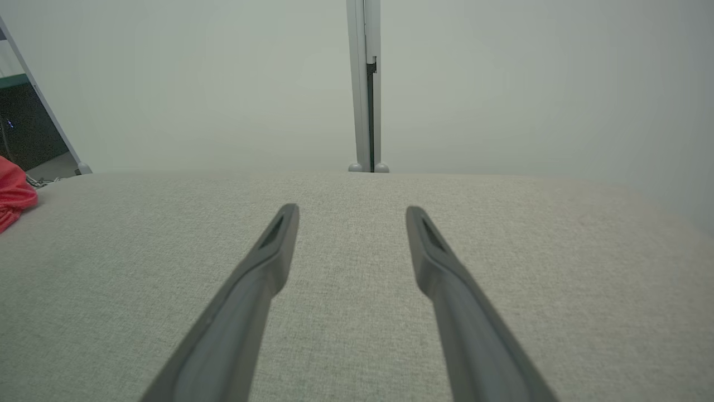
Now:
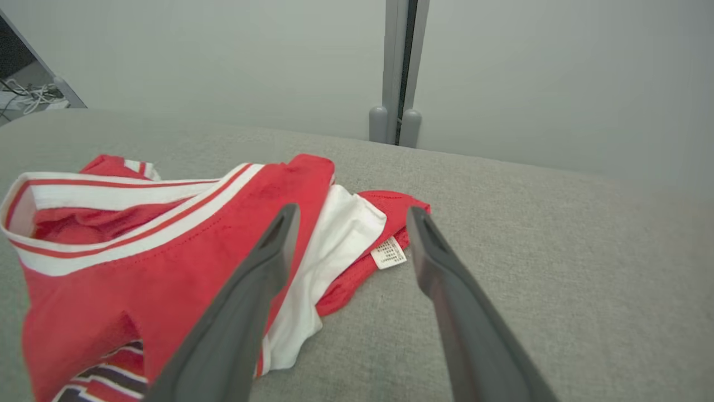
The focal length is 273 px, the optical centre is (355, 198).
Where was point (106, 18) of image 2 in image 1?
[141, 112]
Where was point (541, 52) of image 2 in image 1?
[461, 110]
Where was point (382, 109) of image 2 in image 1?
[358, 166]
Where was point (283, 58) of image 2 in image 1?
[280, 132]
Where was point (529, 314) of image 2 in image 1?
[454, 225]
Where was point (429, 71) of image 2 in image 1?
[388, 131]
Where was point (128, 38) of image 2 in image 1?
[156, 126]
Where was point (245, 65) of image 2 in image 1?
[250, 140]
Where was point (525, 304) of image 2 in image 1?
[452, 222]
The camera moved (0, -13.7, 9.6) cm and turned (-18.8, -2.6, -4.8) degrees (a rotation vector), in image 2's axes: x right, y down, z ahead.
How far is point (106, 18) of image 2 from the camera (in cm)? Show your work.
Same point in image 1: (141, 112)
Lens distortion: too large to triangulate
Depth by eye ≈ 57.4 cm
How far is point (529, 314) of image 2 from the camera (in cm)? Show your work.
Same point in image 1: (454, 225)
Lens distortion: small
With the camera's turn undone = (454, 225) rotated by (18.8, 2.6, 4.8) degrees = (471, 143)
Disparity in y = 143 − 314 = -171 px
Pixels from centre = 143 − 198 = -55 px
Depth = (focal length × move down − pixels from centre × move ahead) / disparity = (273 × (-13.7) − (-55) × 9.6) / (-171) = (-3740.1 − (-528)) / (-171) = -3212.1 / (-171) = 18.8 cm
